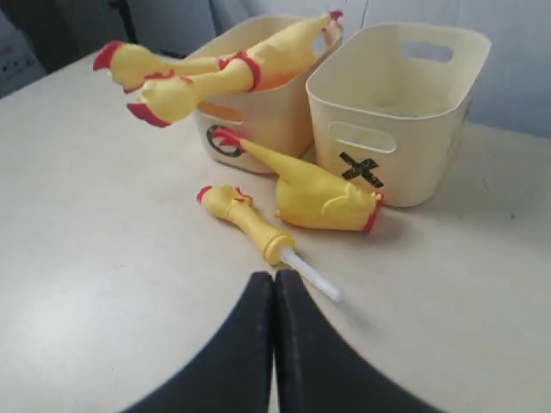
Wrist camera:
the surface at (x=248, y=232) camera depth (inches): 19.6
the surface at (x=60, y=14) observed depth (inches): 71.4
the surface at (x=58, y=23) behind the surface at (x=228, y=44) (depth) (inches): 44.9
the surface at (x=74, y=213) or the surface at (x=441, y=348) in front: surface at (x=441, y=348)
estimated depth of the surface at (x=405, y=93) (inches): 26.5
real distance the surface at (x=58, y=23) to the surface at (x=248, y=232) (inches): 69.0
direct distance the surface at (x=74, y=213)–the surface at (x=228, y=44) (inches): 13.5
